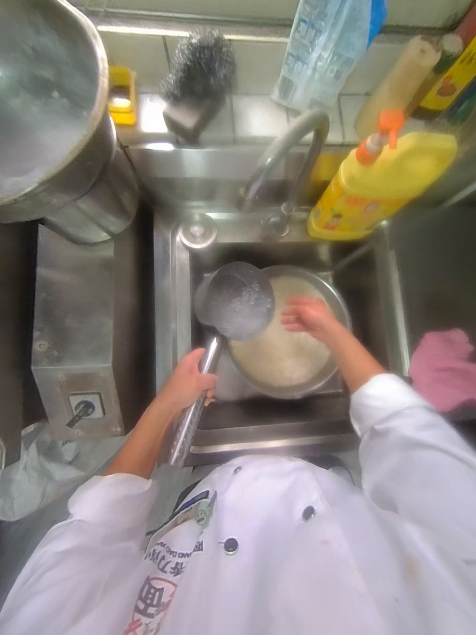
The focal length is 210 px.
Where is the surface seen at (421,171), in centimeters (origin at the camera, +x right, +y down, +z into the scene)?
(28.3, -22.5, 33.2)

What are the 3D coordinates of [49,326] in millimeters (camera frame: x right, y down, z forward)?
(-288, 14, 329)

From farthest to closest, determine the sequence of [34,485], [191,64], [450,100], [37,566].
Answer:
[34,485] > [450,100] > [191,64] > [37,566]

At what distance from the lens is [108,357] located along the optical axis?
0.334 m

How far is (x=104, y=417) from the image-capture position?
35.6 centimetres

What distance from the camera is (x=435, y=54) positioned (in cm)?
28.2

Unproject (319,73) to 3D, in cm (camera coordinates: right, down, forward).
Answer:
(12.6, -37.8, 33.3)

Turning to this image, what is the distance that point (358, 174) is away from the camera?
336 millimetres

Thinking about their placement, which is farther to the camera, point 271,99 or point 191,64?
point 271,99

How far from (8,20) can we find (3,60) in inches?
1.32

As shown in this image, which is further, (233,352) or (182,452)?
(233,352)

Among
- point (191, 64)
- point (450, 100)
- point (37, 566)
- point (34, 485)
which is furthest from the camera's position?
point (34, 485)

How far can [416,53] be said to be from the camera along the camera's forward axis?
28.4 cm

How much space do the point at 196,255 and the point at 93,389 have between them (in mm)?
316

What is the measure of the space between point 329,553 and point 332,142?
0.553m

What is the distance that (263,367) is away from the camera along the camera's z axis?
588mm

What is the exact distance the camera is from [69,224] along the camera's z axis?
298 millimetres

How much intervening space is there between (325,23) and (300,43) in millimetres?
36

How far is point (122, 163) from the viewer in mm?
310

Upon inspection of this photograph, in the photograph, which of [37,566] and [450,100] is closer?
[37,566]

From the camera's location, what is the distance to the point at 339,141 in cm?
38.5

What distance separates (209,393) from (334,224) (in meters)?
0.411

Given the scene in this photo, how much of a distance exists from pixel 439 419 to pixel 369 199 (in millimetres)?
358
